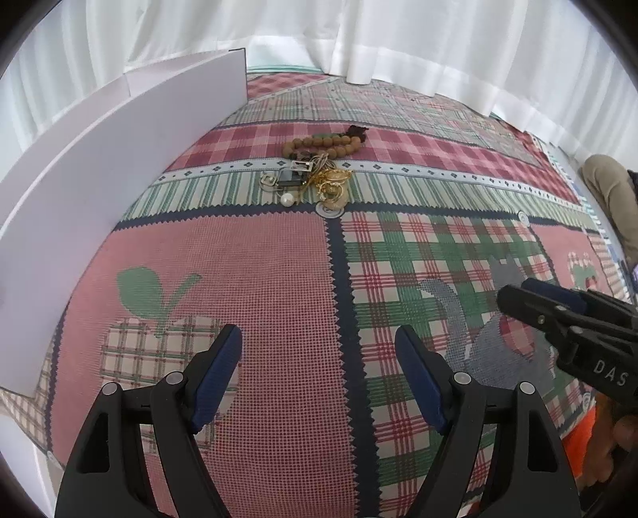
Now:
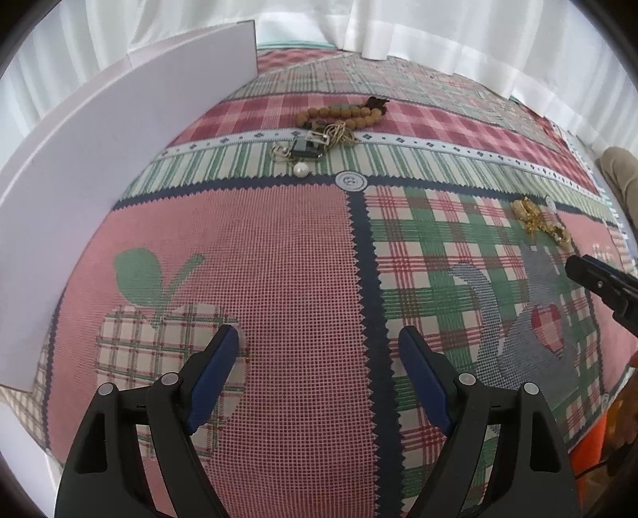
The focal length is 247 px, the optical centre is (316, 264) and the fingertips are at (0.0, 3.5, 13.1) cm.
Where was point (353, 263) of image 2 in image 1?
[330, 282]
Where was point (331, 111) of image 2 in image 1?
[314, 141]
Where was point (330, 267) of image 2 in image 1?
[310, 285]
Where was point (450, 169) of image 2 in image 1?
[423, 193]
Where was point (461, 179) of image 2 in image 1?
[433, 201]
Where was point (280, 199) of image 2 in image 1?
[267, 225]
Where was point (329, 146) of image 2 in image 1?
[311, 174]
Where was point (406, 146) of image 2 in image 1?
[382, 172]
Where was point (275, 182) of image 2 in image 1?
[263, 210]
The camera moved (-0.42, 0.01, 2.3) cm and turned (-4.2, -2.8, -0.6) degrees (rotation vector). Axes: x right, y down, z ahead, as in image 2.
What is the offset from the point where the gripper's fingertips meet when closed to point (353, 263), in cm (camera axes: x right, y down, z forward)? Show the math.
Match in image 1: (330, 282)
Lens distortion: small
Without the rotation = (330, 282) rotated by (4.2, 2.8, 0.6) degrees = (342, 264)
Parallax in x = 342 - 353 = -11 px
Pixels from centre = 342 - 316 = 26 px
Depth = (focal length × move right - pixels from centre × move ahead) / parallax = (247 × (-0.42) - 26 × 2.3) / (-11) = (-103.74 - 59.8) / (-11) = -163.54 / (-11) = 14.9 cm
Right of the camera = (x - centre x) × depth / focal length = (353 - 316) × 14.9 / 247 = 2.2 cm
Down from the camera = (y - centre y) × depth / focal length = (263 - 264) × 14.9 / 247 = -0.1 cm
Offset = (right, down, depth) - fingertips = (2.2, -0.1, 14.9) - (0.0, 3.5, 13.1) = (2.2, -3.6, 1.8) cm
Would closing now pinch that exact spot? no
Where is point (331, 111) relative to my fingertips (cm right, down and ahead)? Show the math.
Match in image 1: (314, 141)
Lens distortion: too large to triangulate
Estimated depth ≈ 21.1 cm
Right of the camera ≈ 1.4 cm
Down from the camera ≈ -15.2 cm
Offset = (right, down, depth) - fingertips = (1.4, -15.2, 21.1) - (0.0, 3.5, 13.1) = (1.4, -18.7, 8.0) cm
Would closing now pinch that exact spot? no
